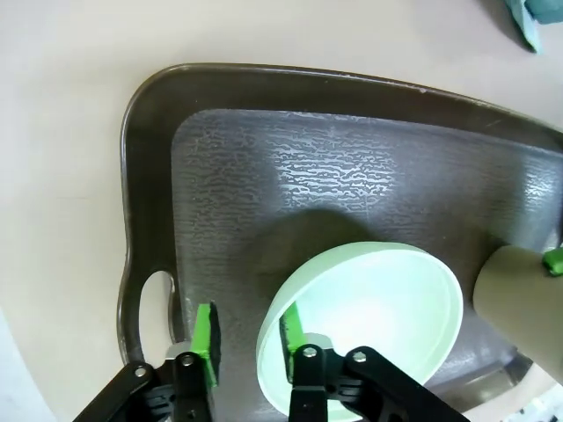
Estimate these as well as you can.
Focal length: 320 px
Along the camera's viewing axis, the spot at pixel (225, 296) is nineteen centimetres out.
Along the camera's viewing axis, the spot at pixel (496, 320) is nineteen centimetres out.
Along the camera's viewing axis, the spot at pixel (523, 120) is sixteen centimetres out.
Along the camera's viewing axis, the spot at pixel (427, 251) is twenty centimetres out.
